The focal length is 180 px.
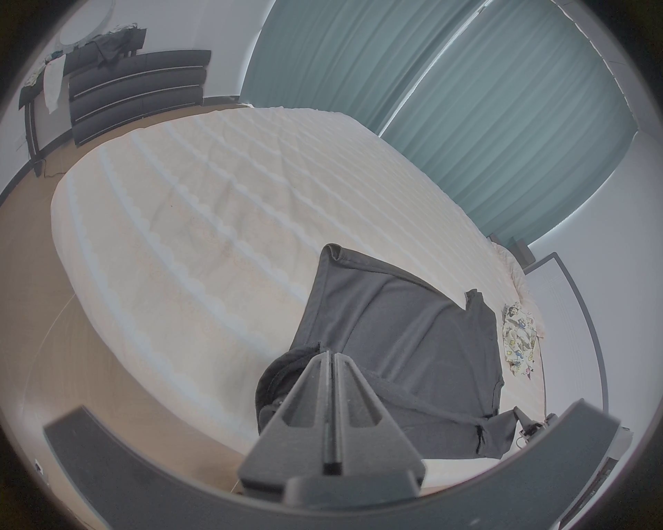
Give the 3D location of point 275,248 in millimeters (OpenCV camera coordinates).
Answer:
(-73, -22, 232)

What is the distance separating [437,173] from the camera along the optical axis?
127.7 centimetres

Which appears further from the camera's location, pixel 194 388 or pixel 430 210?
pixel 430 210

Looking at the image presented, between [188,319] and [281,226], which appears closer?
[188,319]

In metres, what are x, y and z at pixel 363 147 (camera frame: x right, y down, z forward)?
(0.144, -0.516, 0.693)

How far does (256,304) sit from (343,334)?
0.351ft

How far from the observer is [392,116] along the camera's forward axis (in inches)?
44.25

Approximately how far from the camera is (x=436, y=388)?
0.23 m

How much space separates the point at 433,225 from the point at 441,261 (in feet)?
0.58

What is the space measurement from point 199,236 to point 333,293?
0.19 meters

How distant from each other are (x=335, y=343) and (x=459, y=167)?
1684 mm

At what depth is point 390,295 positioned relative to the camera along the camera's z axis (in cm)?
27.9

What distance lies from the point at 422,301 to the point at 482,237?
1.19 meters

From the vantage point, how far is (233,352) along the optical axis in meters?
0.15

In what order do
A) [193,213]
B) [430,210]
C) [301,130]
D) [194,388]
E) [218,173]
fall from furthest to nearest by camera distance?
1. [430,210]
2. [301,130]
3. [218,173]
4. [193,213]
5. [194,388]

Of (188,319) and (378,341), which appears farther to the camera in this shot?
(378,341)

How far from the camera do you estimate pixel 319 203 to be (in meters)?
0.32

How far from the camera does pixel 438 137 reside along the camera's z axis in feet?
3.58

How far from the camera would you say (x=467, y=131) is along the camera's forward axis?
0.96 metres

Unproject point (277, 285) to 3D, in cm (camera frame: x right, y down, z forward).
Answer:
(-6.3, 2.5, 20.7)

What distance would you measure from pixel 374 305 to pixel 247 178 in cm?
29.2

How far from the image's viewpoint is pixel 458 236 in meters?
0.67

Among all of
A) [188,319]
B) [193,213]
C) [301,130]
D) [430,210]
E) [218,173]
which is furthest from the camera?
[430,210]
